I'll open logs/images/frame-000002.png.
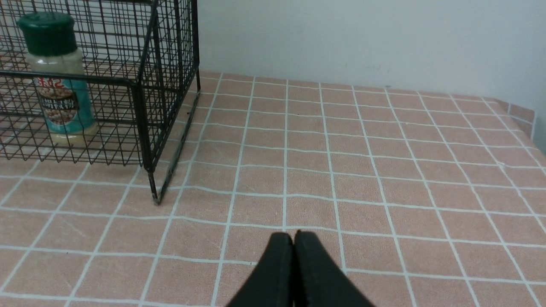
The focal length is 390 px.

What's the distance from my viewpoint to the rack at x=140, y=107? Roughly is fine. 285 millimetres
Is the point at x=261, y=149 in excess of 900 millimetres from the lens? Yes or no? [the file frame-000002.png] no
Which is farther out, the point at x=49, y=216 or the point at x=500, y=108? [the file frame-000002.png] the point at x=500, y=108
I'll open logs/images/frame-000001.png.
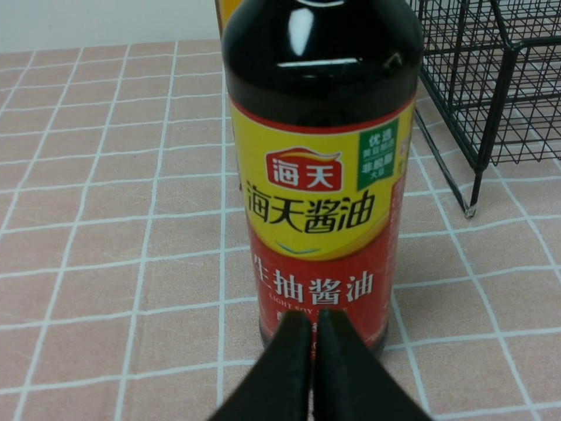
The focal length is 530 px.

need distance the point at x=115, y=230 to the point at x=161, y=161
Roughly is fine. 76 millimetres
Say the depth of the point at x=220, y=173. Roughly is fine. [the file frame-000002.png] 402 millimetres
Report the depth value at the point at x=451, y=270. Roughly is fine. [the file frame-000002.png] 328 millimetres
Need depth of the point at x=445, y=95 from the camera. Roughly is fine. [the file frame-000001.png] 424 millimetres
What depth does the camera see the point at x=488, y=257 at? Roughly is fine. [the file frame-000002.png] 343 millimetres
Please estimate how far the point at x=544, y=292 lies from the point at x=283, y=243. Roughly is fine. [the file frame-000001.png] 185 millimetres
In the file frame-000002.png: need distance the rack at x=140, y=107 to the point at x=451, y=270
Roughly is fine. 282 millimetres
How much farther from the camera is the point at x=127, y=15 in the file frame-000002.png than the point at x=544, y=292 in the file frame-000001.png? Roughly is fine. 243 millimetres
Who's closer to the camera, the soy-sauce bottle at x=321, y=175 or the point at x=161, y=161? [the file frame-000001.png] the soy-sauce bottle at x=321, y=175
